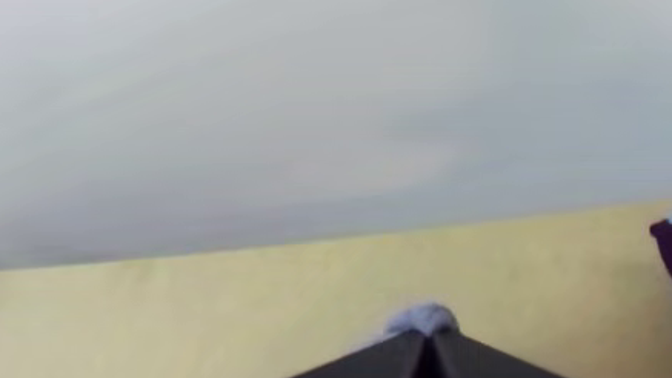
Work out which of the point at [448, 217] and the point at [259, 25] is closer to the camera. the point at [259, 25]
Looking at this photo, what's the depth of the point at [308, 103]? about 339 millimetres
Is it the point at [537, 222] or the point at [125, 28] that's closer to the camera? the point at [537, 222]
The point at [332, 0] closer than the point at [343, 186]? yes
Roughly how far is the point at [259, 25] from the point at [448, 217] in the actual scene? about 193 millimetres
